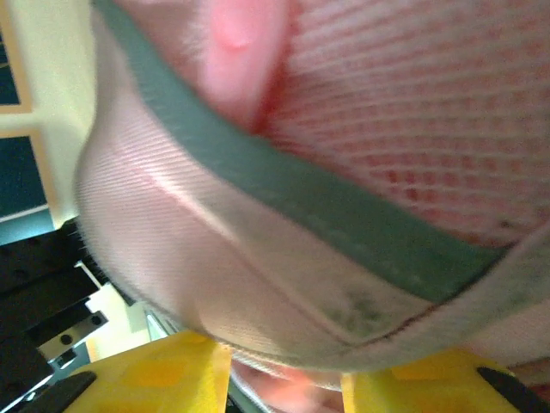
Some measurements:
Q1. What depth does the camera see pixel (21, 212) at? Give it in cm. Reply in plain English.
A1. The estimated depth of pixel (21, 212) from the camera is 50.3 centimeters.

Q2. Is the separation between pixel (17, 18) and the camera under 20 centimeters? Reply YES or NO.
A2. NO

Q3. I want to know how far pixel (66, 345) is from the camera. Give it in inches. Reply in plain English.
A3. From where the picture was taken, pixel (66, 345) is about 6.9 inches away.

